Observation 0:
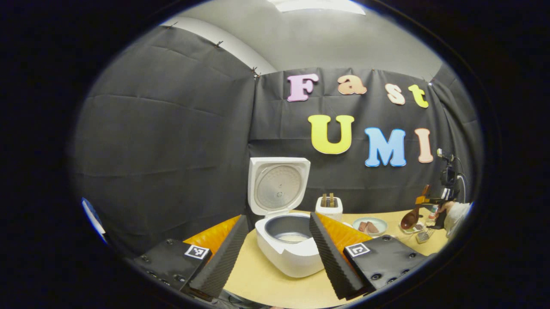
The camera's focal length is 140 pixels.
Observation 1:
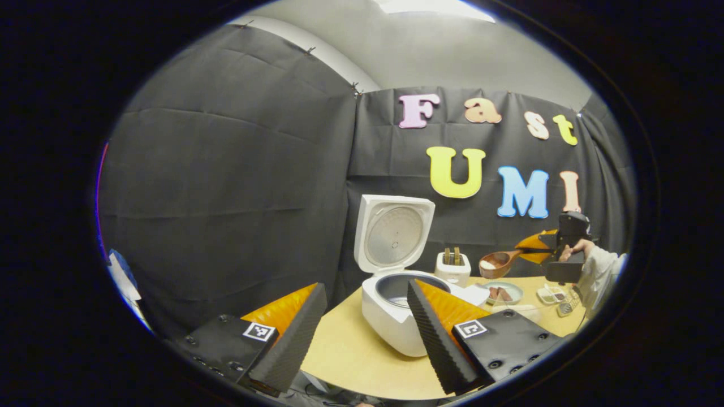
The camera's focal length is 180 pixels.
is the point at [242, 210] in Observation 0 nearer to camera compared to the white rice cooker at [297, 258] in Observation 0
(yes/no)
No.
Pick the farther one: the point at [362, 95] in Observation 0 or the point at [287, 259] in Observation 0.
The point at [362, 95] in Observation 0.
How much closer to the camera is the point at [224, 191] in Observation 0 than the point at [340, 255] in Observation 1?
9.9 inches.
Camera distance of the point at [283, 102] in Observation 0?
46.0 inches.
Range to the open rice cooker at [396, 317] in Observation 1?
12.7 inches.
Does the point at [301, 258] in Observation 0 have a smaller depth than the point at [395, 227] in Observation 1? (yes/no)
Yes.
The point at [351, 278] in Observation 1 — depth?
45.7 inches.
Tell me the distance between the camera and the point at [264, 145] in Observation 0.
46.3 inches.
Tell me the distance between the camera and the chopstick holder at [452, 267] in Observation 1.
21.4 inches.
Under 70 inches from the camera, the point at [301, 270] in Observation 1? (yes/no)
Yes.
